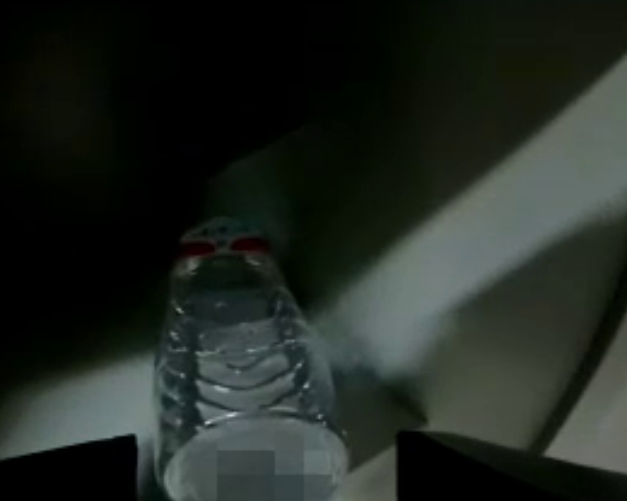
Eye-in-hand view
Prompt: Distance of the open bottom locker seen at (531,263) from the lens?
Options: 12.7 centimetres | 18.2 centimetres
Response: 12.7 centimetres

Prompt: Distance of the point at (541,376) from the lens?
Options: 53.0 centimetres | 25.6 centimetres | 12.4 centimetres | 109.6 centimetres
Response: 12.4 centimetres

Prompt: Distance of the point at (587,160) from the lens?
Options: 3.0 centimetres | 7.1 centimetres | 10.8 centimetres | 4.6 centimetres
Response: 10.8 centimetres

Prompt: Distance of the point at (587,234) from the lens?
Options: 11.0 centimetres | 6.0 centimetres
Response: 11.0 centimetres

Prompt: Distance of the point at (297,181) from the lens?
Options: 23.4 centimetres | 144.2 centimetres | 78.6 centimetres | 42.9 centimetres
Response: 23.4 centimetres

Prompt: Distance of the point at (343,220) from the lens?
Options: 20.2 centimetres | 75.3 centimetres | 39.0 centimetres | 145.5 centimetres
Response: 20.2 centimetres

